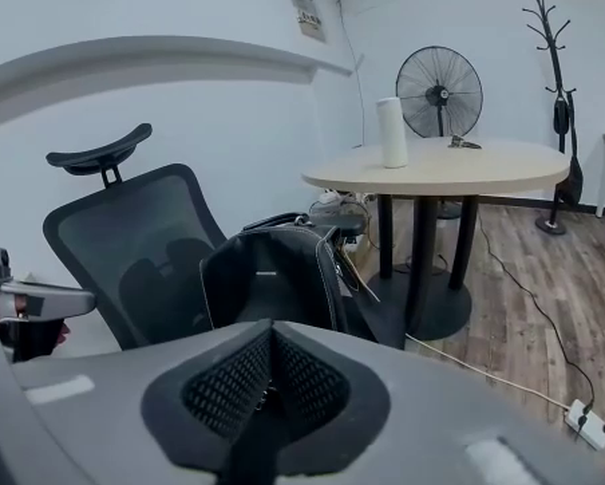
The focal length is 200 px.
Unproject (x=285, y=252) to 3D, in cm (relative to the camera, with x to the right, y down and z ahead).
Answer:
(-2.3, 1.4, 28.6)

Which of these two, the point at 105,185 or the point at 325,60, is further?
the point at 325,60

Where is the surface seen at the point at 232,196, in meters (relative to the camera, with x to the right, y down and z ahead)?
(-0.386, -0.255, 1.051)

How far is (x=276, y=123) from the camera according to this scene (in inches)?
47.39

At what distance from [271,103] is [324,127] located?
1.947 feet

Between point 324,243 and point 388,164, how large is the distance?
1.154 feet

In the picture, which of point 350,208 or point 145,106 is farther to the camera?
point 350,208

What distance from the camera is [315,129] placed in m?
1.507

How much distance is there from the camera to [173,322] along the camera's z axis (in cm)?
46.0

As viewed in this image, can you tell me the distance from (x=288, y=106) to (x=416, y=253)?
4.121 feet

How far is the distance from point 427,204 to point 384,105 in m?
0.313

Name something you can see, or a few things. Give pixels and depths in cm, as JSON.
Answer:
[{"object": "fan", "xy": [439, 91], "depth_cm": 120.8}, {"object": "bag", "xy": [272, 276], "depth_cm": 30.2}]

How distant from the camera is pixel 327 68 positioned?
1422mm

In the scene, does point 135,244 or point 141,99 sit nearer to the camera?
point 135,244

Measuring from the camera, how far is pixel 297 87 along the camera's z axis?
4.256ft

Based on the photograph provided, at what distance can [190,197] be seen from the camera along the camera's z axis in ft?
2.060

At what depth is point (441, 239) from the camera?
4.720 feet

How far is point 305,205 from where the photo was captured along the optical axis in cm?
156.7
